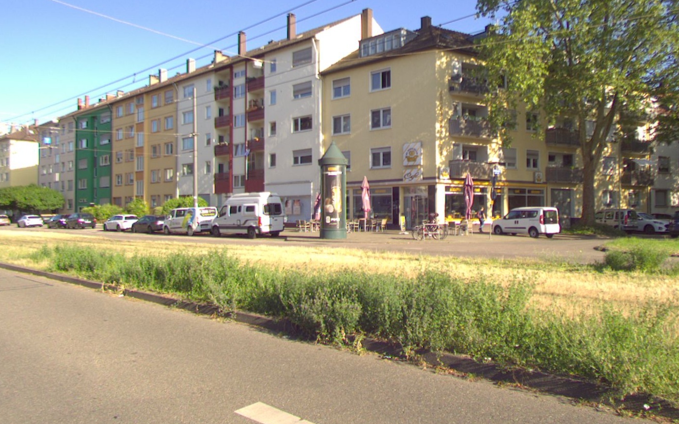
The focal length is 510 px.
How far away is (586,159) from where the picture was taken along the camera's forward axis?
33.8m

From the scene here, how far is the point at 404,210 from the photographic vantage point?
3679 cm

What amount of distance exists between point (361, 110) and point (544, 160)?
1481cm

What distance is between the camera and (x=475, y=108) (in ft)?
122

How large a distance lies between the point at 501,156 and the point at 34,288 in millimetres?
32894

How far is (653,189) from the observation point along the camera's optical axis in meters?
46.1

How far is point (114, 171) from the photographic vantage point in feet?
222

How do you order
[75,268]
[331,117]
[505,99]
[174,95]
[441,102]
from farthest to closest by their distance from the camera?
[174,95]
[331,117]
[441,102]
[505,99]
[75,268]

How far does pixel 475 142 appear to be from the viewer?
35.9m

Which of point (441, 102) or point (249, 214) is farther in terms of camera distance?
point (441, 102)

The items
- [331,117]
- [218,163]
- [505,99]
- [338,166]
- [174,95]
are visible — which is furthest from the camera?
[174,95]

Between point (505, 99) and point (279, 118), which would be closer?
point (505, 99)

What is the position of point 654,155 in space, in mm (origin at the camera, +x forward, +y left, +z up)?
(46296, -29407, 5095)

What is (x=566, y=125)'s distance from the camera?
137 feet

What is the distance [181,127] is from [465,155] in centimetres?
3296

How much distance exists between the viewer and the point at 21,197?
74.5m

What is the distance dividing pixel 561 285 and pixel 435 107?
1080 inches

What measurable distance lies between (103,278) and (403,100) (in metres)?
28.9

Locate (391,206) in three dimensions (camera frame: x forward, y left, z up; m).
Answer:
(43.63, -4.46, 0.50)

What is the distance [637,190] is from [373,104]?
85.5 ft

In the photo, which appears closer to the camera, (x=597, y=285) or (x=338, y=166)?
(x=597, y=285)

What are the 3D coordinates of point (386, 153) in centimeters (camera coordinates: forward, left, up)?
(4085, -386, 458)

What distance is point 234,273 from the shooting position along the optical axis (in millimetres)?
7906
